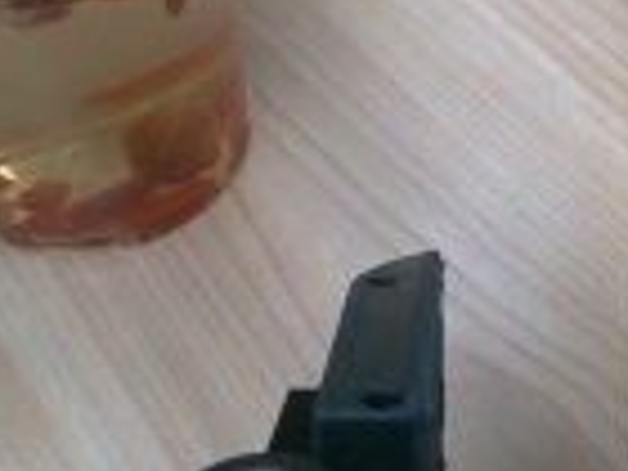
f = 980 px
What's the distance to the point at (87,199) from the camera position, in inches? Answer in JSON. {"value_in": 5.7}
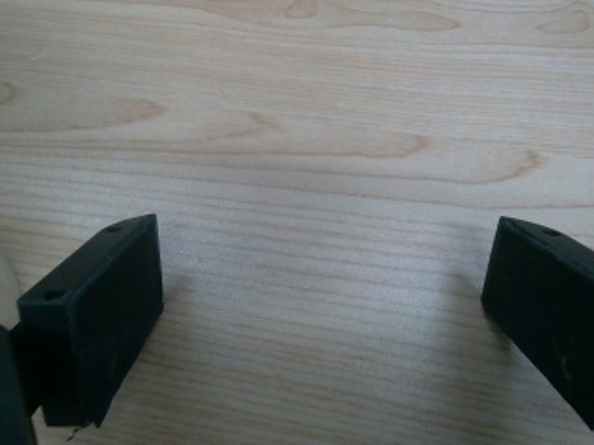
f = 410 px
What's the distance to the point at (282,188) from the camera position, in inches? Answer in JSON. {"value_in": 4.6}
